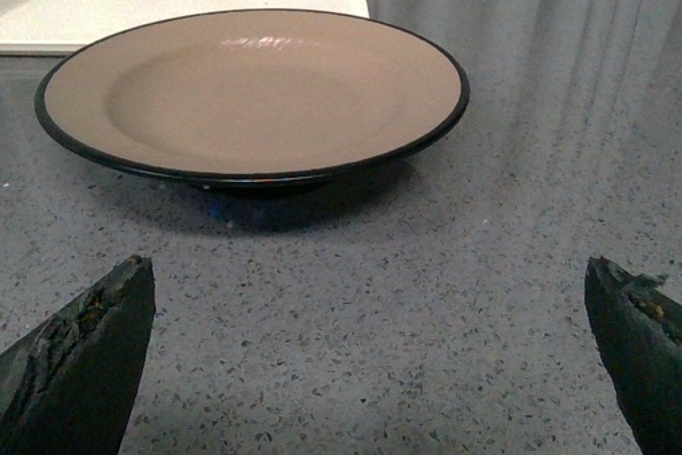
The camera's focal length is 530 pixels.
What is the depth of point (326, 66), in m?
0.344
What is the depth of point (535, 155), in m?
0.306
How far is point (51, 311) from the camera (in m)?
0.200
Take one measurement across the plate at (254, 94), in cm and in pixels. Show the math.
Actual size ≈ 20.8 cm
Edge pixels: (35, 101), (468, 101)
Size in the image = 468 - 35 = 433 px
